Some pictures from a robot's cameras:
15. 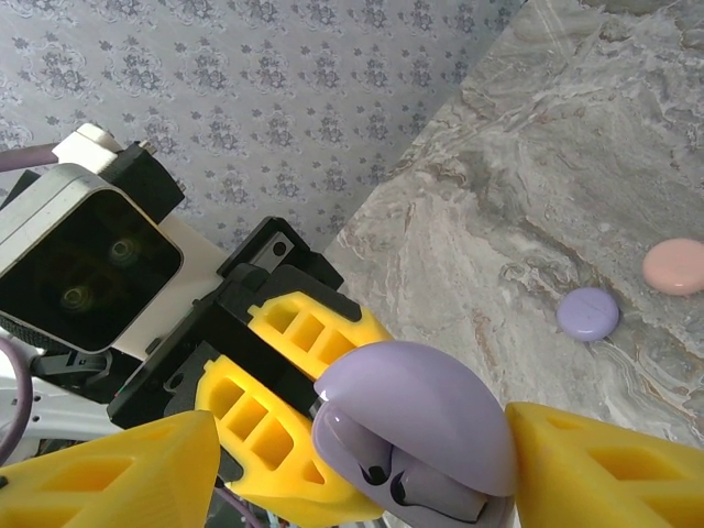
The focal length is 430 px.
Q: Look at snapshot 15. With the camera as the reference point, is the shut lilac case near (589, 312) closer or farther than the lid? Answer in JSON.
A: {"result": "farther"}
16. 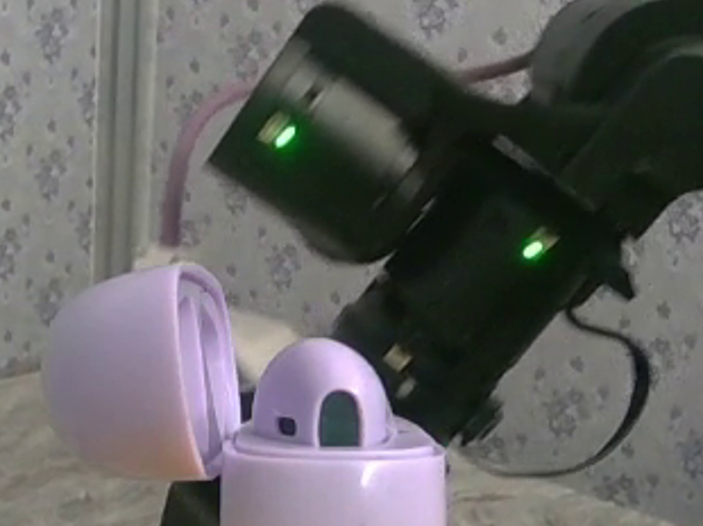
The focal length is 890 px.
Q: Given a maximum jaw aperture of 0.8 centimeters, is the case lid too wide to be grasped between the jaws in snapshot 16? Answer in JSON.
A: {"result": true}
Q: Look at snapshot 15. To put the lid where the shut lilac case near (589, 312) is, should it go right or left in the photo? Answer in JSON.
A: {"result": "right"}
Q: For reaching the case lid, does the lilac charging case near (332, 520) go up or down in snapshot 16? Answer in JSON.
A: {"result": "up"}
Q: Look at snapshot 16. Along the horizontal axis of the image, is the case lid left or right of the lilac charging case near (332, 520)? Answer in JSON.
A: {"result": "left"}
